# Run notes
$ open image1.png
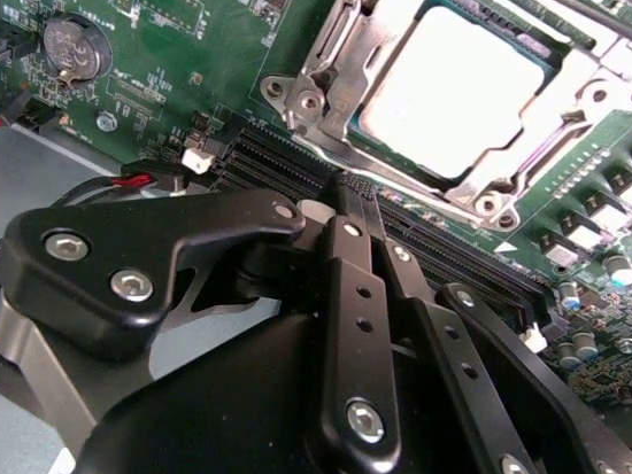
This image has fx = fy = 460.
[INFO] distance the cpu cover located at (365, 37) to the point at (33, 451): 14 cm
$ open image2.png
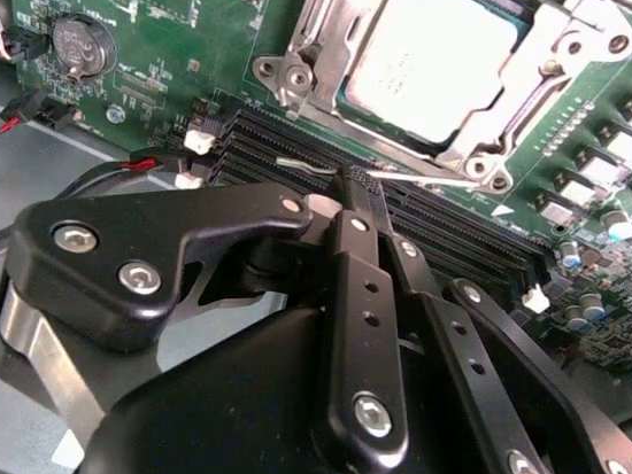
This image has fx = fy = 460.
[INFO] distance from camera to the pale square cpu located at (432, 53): 13 cm
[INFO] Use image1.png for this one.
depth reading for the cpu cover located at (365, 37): 13 cm
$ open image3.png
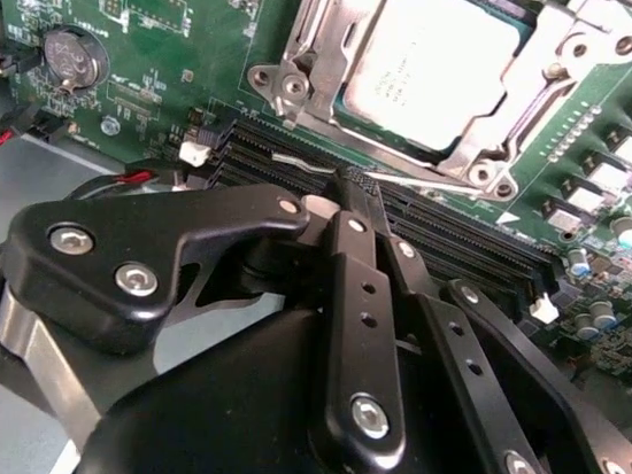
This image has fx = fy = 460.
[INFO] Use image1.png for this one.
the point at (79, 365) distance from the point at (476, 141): 12 cm
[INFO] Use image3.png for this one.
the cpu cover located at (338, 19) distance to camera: 13 cm
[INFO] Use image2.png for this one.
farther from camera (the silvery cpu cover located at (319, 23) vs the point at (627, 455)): the silvery cpu cover located at (319, 23)
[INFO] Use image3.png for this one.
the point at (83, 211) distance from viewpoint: 8 cm
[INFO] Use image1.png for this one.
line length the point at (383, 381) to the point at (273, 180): 11 cm
